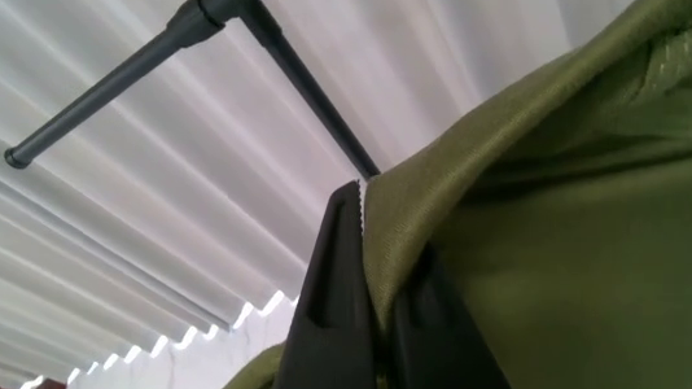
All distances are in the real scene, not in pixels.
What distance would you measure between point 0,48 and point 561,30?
4.436ft

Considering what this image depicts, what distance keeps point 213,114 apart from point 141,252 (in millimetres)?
673

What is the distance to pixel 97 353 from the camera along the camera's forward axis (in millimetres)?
1976

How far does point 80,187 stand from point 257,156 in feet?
1.892

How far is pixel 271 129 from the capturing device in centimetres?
118.0

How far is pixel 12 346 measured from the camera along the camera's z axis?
1910 mm

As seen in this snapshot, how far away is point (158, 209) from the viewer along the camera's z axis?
1352 millimetres

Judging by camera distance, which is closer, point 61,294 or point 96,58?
point 96,58

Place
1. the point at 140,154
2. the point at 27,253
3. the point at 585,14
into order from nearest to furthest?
the point at 585,14 < the point at 140,154 < the point at 27,253

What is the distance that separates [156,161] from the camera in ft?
4.020

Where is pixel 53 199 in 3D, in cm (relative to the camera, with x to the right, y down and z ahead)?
(-94.0, 1.4, 130.2)

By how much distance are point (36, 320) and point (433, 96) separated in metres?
1.896

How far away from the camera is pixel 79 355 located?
1981mm

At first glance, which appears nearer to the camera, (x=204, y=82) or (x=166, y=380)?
(x=204, y=82)

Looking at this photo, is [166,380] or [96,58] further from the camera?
[166,380]

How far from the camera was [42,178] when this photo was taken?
1.246 meters

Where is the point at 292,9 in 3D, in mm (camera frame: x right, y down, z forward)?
(-126, -428, 980)

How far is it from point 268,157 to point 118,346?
138.6 centimetres

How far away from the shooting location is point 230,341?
1.749 meters

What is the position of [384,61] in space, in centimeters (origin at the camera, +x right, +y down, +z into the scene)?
(9.5, -33.3, 107.0)

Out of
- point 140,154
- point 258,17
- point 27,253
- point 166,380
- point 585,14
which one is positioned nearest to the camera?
point 258,17

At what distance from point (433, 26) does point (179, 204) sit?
0.924 m

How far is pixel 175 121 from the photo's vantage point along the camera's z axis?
1142mm
